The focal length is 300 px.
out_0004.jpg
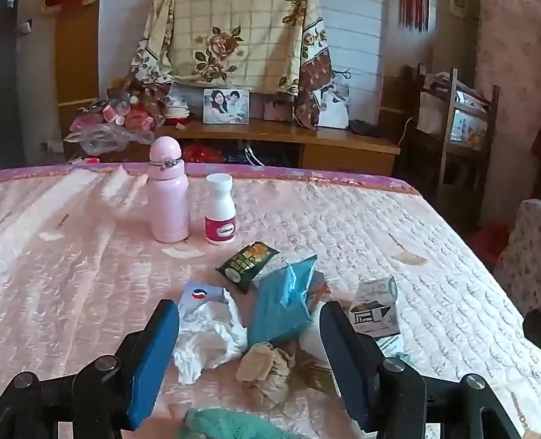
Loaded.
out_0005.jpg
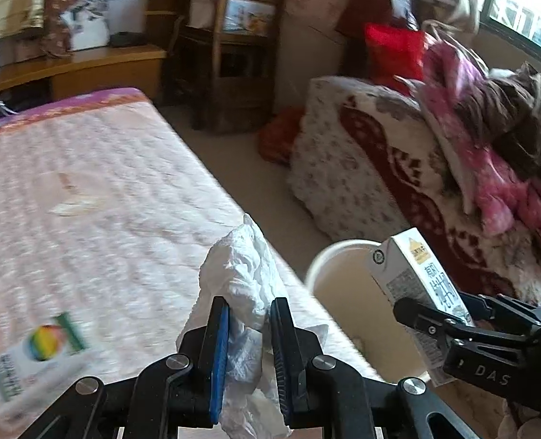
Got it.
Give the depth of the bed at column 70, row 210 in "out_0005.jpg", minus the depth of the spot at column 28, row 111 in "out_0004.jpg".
-1.156 m
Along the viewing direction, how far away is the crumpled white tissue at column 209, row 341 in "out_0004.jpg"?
about 0.246 m
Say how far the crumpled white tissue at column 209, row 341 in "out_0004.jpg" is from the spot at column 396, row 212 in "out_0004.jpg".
about 0.536 m
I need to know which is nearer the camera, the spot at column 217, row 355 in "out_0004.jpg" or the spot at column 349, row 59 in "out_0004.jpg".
the spot at column 217, row 355 in "out_0004.jpg"
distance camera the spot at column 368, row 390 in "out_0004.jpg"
about 0.067 m
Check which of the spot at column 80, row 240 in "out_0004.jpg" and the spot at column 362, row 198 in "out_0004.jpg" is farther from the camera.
the spot at column 362, row 198 in "out_0004.jpg"
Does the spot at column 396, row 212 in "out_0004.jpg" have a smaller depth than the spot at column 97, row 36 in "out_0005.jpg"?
yes
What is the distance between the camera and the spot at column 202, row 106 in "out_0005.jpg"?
about 1.343 m
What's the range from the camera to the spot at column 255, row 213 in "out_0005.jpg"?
about 1.046 m
